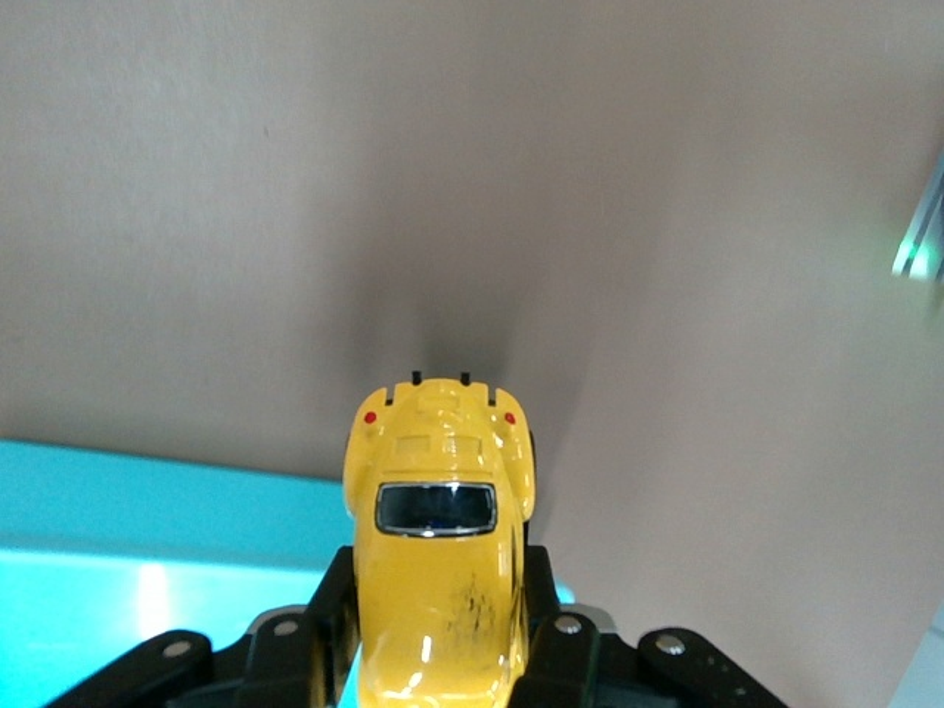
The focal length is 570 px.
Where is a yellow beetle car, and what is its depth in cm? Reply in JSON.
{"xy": [440, 456], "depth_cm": 12.4}
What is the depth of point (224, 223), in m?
0.293
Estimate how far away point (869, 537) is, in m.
0.521
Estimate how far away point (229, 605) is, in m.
0.363
